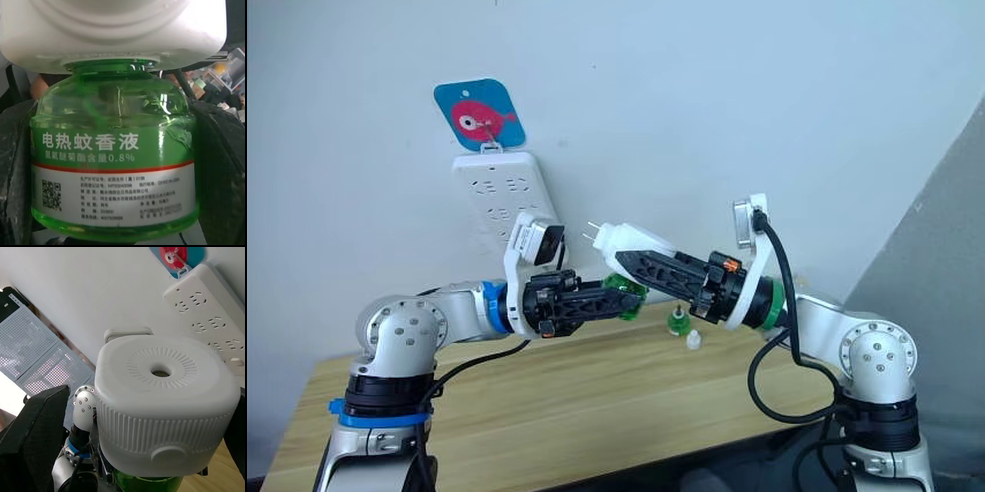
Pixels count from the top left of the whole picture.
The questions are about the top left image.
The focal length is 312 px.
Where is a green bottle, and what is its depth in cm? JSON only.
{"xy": [113, 160], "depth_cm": 6.7}
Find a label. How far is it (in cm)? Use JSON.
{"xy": [112, 179], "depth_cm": 6.7}
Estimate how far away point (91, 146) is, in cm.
6.8
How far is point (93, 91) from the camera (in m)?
0.075
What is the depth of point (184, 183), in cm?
7.2
